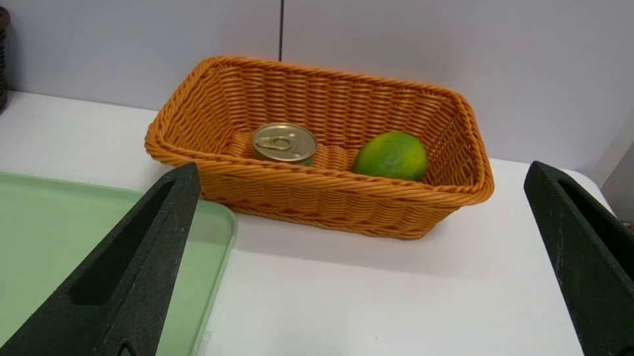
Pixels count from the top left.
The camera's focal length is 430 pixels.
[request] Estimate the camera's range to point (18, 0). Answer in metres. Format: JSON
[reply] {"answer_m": 0.484}
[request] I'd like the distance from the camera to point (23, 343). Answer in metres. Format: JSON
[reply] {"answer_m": 0.068}
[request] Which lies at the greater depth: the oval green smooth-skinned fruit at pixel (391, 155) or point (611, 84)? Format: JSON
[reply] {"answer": "point (611, 84)"}
